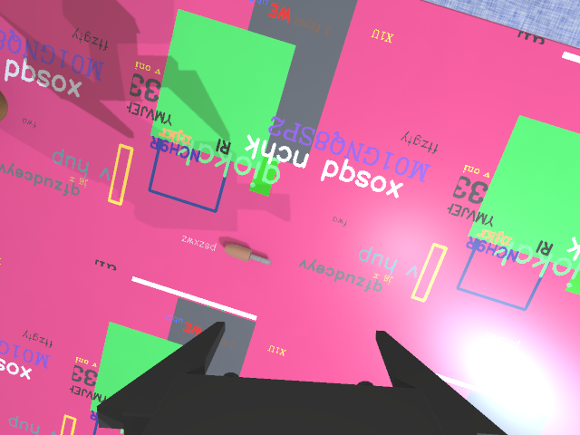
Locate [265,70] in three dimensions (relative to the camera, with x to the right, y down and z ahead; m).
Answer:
(-0.019, -0.110, 0.226)

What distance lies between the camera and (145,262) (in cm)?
25.7

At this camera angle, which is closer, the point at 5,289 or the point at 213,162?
the point at 213,162

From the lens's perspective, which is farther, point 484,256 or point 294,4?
point 484,256

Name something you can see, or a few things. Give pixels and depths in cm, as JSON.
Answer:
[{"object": "plug", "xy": [244, 254], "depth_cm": 24.0}]

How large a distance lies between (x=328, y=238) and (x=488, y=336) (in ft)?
0.509

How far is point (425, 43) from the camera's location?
0.217 metres

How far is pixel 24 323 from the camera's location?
274 millimetres

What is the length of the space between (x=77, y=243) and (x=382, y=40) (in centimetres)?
29.2

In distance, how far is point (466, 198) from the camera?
0.762ft

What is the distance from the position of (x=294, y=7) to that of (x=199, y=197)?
0.157 m

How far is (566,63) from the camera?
8.39 inches

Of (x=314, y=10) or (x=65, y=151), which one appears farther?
(x=65, y=151)

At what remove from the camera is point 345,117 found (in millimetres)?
228

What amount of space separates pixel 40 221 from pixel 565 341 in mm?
445

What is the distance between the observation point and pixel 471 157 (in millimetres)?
227

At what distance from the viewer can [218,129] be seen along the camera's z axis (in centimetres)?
23.5

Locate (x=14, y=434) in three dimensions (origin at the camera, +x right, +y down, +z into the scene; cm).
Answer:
(-26.8, 21.1, 29.4)
